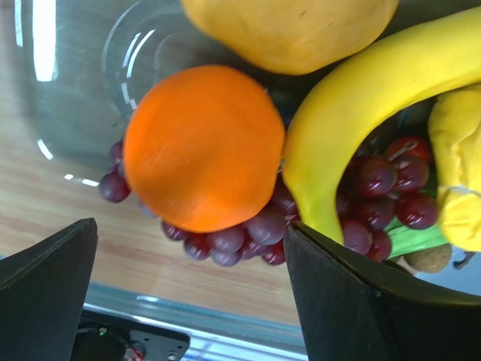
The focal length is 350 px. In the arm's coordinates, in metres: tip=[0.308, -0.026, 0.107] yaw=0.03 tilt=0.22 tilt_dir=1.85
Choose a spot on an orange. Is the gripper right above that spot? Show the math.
Orange: at (204, 139)
Going straight down, the gripper lands at: (188, 219)
Gap right in the image ≈ 0.007 m
Gap up in the image ≈ 0.036 m
Image right, in the arm's axes = (cos(yaw), sin(yaw)) = (cos(0.03), sin(0.03)) = (1.000, 0.030)
Image up, in the arm's axes = (-sin(yaw), cos(yaw)) = (-0.030, 1.000)
Move = gap right * image right + gap up * image up = 0.007 * (1.000, 0.030) + 0.036 * (-0.030, 1.000) = (0.006, 0.036) m
Target = tip + move = (0.308, -0.026) + (0.006, 0.036) = (0.314, 0.010) m
Distance to move = sqrt(0.006^2 + 0.036^2) = 0.036 m
Lined up (within 0.02 m)? 0.036 >= 0.02, so no
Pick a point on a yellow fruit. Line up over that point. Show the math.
Yellow fruit: at (472, 47)
Going straight down, the gripper lands at: (188, 219)
Gap right in the image ≈ 0.122 m
Gap up in the image ≈ 0.059 m
Image right, in the arm's axes = (cos(yaw), sin(yaw)) = (cos(0.03), sin(0.03)) = (1.000, 0.030)
Image up, in the arm's axes = (-sin(yaw), cos(yaw)) = (-0.030, 1.000)
Move = gap right * image right + gap up * image up = 0.122 * (1.000, 0.030) + 0.059 * (-0.030, 1.000) = (0.120, 0.063) m
Target = tip + move = (0.308, -0.026) + (0.120, 0.063) = (0.428, 0.037) m
Distance to move = sqrt(0.120^2 + 0.063^2) = 0.136 m
Lined up to begin with (within 0.02 m)? 0.136 >= 0.02, so no
